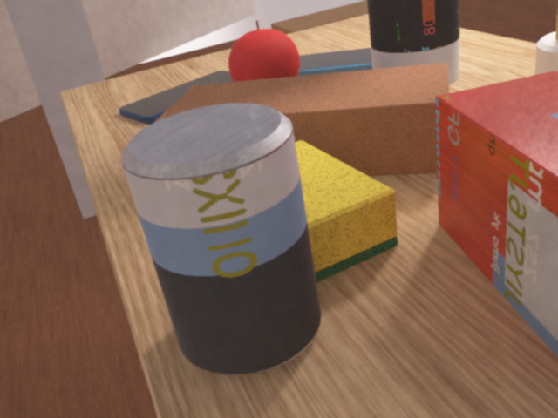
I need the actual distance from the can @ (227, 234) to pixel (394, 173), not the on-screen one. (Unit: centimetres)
It comes to 22.4cm.

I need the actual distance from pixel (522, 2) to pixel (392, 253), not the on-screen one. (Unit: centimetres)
It comes to 482.1cm.

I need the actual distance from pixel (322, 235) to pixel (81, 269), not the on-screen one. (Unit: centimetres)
It comes to 186.7cm.

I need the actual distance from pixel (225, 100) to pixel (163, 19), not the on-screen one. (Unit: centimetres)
It comes to 472.4cm.

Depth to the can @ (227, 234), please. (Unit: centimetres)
23.0cm or so.

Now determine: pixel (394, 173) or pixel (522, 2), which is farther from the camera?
Pixel (522, 2) is more distant.

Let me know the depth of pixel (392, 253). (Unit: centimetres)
33.9cm.

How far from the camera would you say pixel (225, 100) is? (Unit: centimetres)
46.9cm or so.

